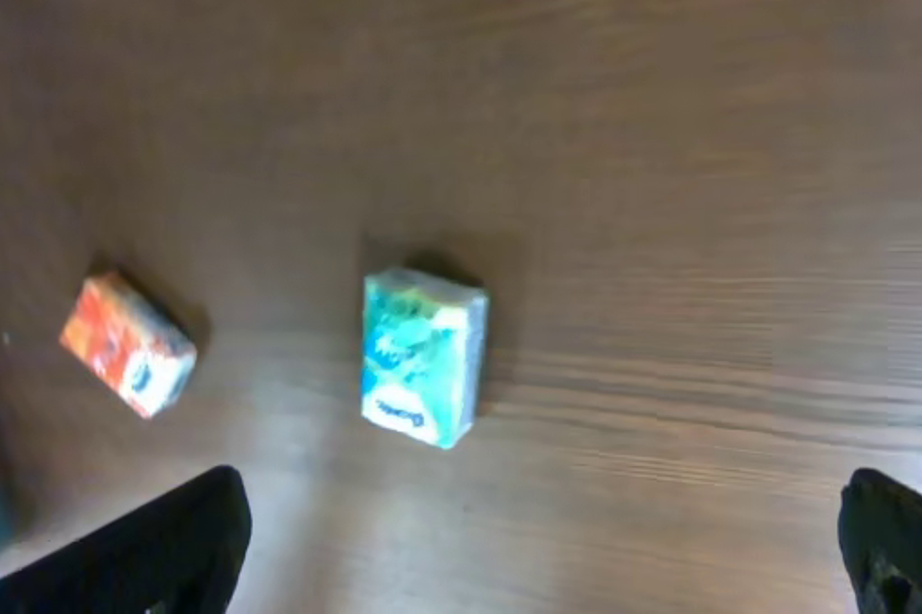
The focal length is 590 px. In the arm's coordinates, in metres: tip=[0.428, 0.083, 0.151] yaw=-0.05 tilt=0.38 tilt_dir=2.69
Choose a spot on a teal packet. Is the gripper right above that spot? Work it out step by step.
Teal packet: pixel (426, 313)
Going straight down, the gripper lands at: (673, 271)
Gap right in the image ≈ -0.099 m
Gap up in the image ≈ -0.021 m
Image right, in the arm's axes = (cos(yaw), sin(yaw)) = (cos(-0.05), sin(-0.05)) = (0.999, -0.050)
Image up, in the arm's axes = (-sin(yaw), cos(yaw)) = (0.050, 0.999)
Move = gap right · image right + gap up · image up = -0.099 · (0.999, -0.050) + (-0.021) · (0.050, 0.999) = (-0.100, -0.016) m
Goal = tip + move = (0.428, 0.083) + (-0.100, -0.016) = (0.328, 0.067) m
Distance to move = √((-0.100)² + (-0.016)²) = 0.101 m
Lined up (within 0.02 m)? 0.101 ≥ 0.02, so no
